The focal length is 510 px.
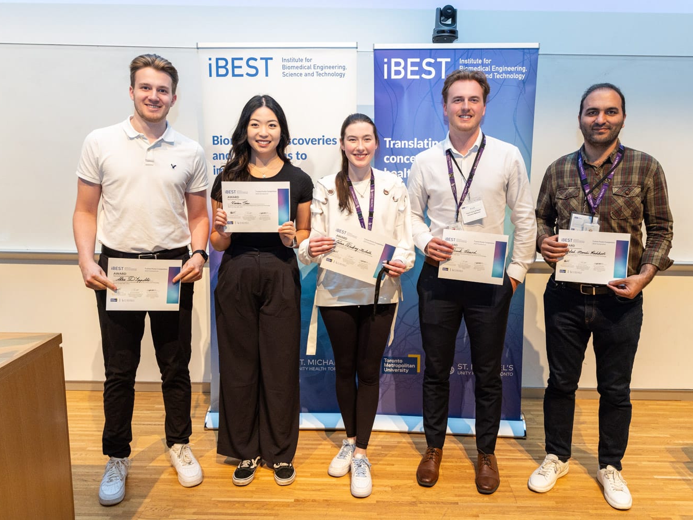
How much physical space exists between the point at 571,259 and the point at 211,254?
2066mm

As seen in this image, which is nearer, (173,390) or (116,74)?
(173,390)

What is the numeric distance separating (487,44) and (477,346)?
5.73 feet

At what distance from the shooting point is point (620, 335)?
7.74 ft

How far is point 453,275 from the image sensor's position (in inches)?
94.8

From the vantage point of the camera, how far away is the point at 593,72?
3.42 meters

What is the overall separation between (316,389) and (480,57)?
91.0 inches

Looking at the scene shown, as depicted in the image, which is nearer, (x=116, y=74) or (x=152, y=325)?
(x=152, y=325)

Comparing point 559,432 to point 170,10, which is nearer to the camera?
point 559,432

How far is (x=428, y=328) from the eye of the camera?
2.56 meters

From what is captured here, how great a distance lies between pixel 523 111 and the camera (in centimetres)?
298

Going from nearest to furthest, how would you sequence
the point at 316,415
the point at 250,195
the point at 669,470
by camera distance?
the point at 250,195, the point at 669,470, the point at 316,415

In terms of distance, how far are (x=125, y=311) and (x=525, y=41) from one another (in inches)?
121

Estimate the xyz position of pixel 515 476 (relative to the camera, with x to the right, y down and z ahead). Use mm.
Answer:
(920, 1175, 2718)

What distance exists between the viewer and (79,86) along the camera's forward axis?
3499 millimetres

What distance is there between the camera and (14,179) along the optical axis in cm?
361

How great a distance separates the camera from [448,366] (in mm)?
2609

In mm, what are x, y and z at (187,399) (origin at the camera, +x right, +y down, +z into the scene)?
(-843, 743, 2709)

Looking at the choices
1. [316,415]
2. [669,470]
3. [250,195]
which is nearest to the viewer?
[250,195]

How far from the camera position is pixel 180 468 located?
105 inches

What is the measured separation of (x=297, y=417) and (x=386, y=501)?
0.61 m

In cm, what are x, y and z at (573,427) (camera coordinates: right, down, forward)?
(149, 110, 328)

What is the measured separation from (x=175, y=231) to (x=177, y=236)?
0.03 m
